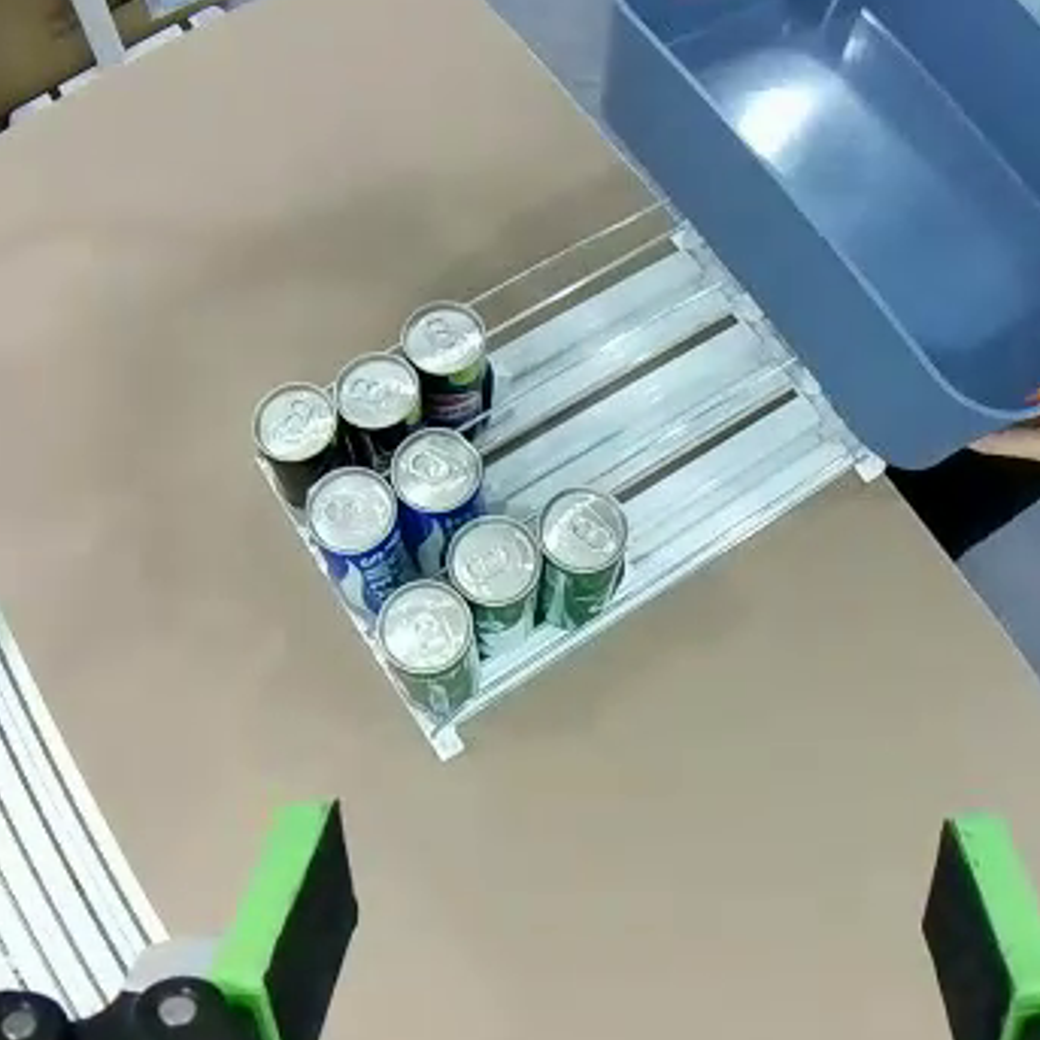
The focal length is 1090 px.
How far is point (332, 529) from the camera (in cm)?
59.0
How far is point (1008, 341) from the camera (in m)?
0.541
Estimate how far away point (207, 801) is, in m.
0.668
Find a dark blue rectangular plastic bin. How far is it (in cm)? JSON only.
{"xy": [838, 92], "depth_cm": 58.7}
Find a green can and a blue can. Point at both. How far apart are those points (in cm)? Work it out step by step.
Green can: pixel (580, 532), depth ≈ 60.4 cm
Blue can: pixel (353, 504), depth ≈ 59.5 cm
Gap across the image ≈ 12.7 cm
Depth gap = 60.4 − 59.5 = 0.9 cm
Distance = √(gap across the image² + depth gap²) = √(12.7² + 0.9²) = 12.7 cm
